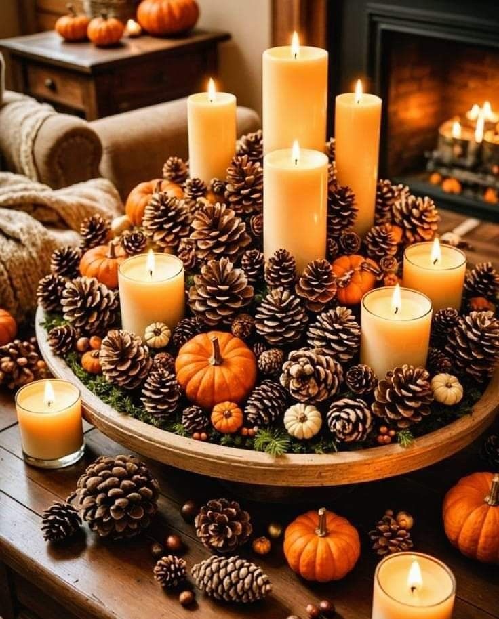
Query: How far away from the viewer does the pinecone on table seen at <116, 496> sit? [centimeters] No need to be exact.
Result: Maybe 153 centimeters.
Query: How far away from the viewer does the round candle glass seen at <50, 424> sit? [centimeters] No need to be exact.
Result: Maybe 162 centimeters.
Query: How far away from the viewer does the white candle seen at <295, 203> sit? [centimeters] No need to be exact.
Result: Maybe 157 centimeters.
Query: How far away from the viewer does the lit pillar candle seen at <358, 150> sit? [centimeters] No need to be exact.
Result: Maybe 167 centimeters.
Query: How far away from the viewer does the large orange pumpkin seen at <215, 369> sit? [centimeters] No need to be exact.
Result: Maybe 155 centimeters.
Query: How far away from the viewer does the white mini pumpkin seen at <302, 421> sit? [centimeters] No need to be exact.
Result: Maybe 149 centimeters.
